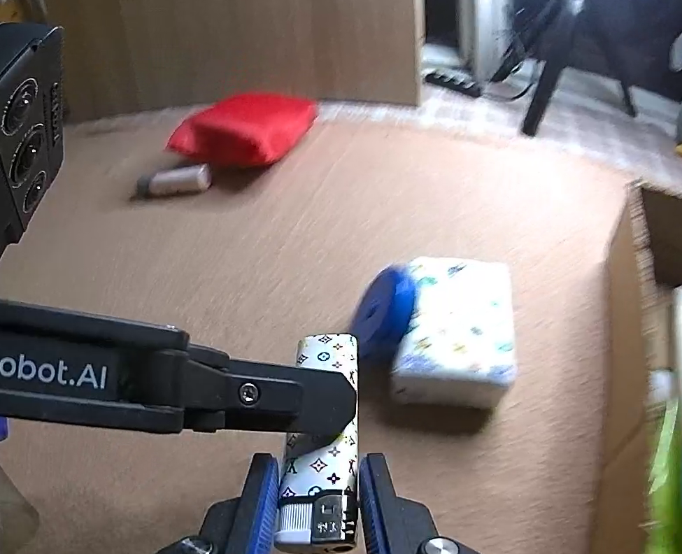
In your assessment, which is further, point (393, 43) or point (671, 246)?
point (393, 43)

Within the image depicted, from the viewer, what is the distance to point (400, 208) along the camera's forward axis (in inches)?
11.97

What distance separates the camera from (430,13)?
0.473 meters

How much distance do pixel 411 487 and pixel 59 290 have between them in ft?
0.991

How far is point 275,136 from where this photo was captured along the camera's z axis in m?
0.335

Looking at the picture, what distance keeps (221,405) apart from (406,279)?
0.436ft

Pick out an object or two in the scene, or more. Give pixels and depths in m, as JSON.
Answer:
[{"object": "patterned lighter", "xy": [323, 471], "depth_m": 0.108}, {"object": "cardboard box", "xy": [618, 317], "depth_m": 0.199}, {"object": "carpet", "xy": [244, 261], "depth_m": 0.285}]

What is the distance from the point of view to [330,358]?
5.71 inches

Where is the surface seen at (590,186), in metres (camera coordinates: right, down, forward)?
(0.204, -0.083, 0.310)

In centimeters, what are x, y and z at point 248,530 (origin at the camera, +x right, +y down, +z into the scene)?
(-1.8, 5.0, 7.5)

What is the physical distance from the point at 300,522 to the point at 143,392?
0.205 ft

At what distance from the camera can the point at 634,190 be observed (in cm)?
20.1

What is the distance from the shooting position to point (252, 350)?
9.19 inches

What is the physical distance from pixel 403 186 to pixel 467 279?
12.9 centimetres

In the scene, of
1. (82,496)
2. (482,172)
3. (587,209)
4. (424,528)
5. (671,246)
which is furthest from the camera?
(482,172)

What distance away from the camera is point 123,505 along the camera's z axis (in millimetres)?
176

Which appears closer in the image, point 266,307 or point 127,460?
point 127,460

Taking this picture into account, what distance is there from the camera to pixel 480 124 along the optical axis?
390 millimetres
